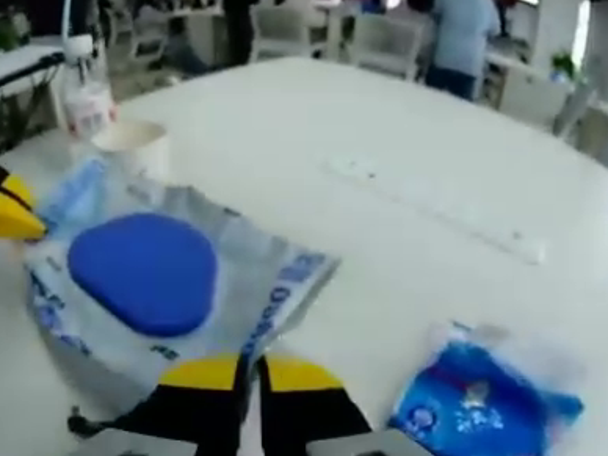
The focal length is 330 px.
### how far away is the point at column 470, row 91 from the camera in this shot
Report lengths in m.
roughly 2.103 metres

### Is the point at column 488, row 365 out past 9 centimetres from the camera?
yes

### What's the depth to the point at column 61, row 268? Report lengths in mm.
roughly 168 millimetres

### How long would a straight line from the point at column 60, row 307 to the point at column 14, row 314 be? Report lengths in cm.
roughly 10.4 centimetres

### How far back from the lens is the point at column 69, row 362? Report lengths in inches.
roughly 6.8 inches

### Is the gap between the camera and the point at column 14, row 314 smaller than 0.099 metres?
no

